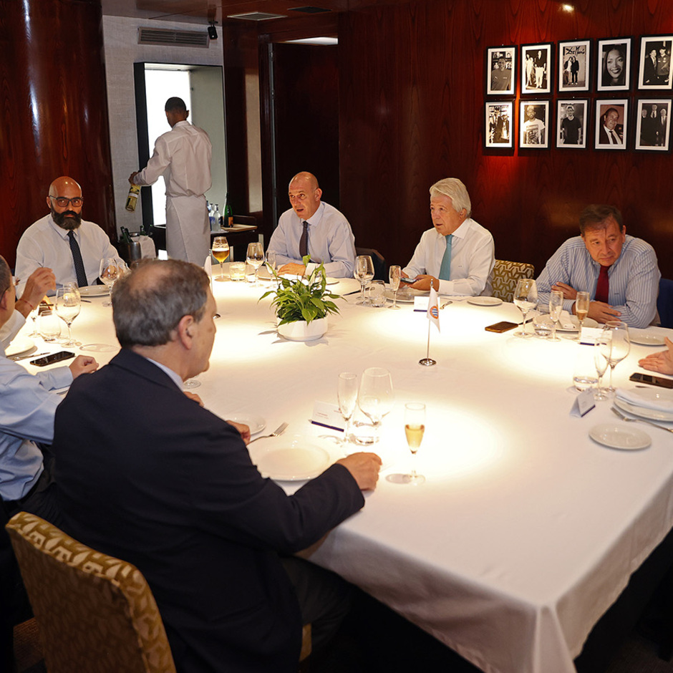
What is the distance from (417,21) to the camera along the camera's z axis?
20.2ft

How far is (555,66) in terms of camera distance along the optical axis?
5.36m

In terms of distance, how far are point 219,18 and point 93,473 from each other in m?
7.21

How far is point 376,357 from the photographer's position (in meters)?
2.77

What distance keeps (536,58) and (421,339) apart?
11.2ft

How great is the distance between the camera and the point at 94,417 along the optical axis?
1477mm

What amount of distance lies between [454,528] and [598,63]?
453cm

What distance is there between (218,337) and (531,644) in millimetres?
2042

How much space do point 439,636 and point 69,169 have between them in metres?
5.45

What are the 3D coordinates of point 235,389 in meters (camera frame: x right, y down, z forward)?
(-0.34, 0.18, 2.46)

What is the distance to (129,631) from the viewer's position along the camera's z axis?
1.34m

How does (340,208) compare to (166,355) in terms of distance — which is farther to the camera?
(340,208)

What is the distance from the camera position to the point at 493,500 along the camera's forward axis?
1684mm

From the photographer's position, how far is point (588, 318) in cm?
324

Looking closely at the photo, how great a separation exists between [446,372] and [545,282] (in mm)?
1540

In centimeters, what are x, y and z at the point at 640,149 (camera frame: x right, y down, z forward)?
(211, -130, 502)

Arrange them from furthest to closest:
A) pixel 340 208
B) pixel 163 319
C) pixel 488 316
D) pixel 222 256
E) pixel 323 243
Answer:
pixel 340 208 → pixel 323 243 → pixel 222 256 → pixel 488 316 → pixel 163 319

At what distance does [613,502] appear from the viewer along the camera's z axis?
166 centimetres

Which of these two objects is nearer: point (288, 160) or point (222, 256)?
point (222, 256)

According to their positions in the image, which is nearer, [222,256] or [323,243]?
[222,256]

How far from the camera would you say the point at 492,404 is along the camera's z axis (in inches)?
89.6

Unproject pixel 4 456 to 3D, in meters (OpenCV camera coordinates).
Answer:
(-0.99, 0.36, 2.16)

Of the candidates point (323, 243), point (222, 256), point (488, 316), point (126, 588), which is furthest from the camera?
point (323, 243)
